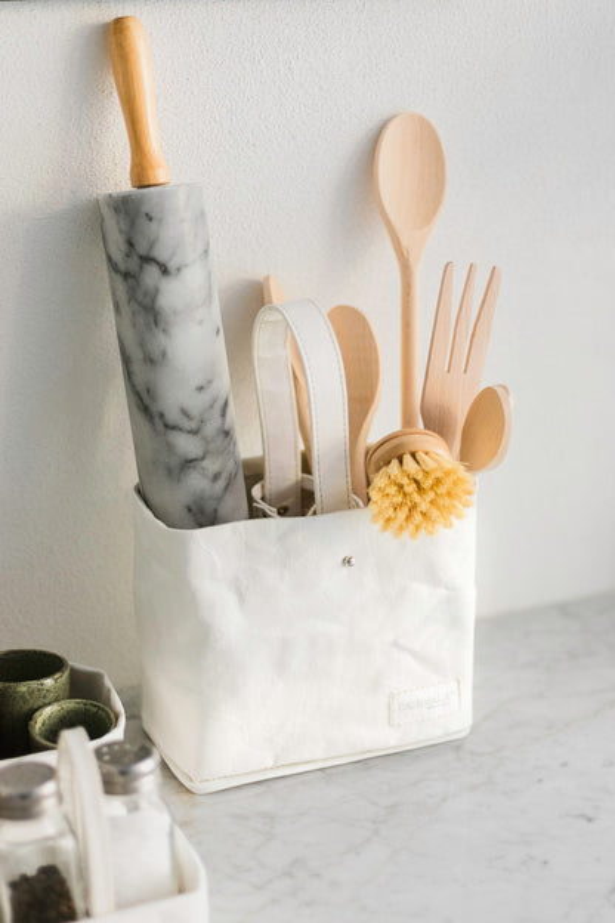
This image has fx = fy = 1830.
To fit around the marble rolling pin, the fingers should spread 2.2 inches.
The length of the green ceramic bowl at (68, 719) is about 1.8 inches.
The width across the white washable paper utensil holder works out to 7.4 inches.
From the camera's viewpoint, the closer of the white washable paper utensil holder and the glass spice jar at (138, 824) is the glass spice jar.
